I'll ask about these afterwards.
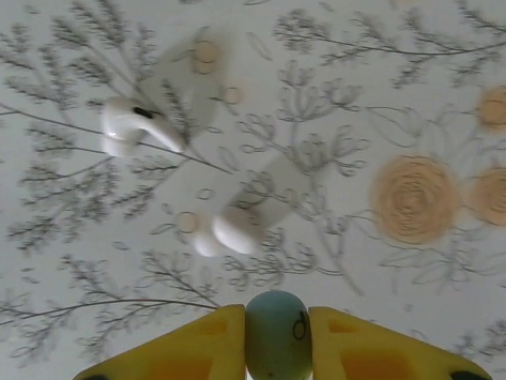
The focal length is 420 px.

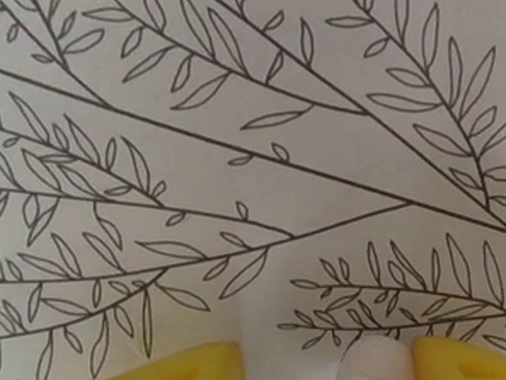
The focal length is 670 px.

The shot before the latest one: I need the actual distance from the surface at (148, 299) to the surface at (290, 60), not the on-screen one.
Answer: Close to 114 mm.
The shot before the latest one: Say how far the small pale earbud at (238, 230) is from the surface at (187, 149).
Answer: Estimated: 40 mm.
